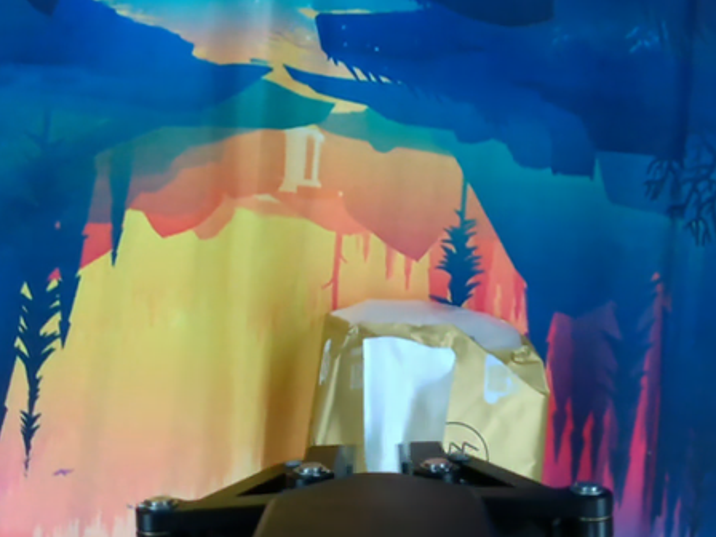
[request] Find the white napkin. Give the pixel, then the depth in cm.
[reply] (398, 385), 28.8 centimeters
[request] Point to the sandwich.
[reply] not found
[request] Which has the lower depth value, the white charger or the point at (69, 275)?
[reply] not in this picture
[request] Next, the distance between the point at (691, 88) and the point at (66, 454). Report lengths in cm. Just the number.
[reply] 34.0
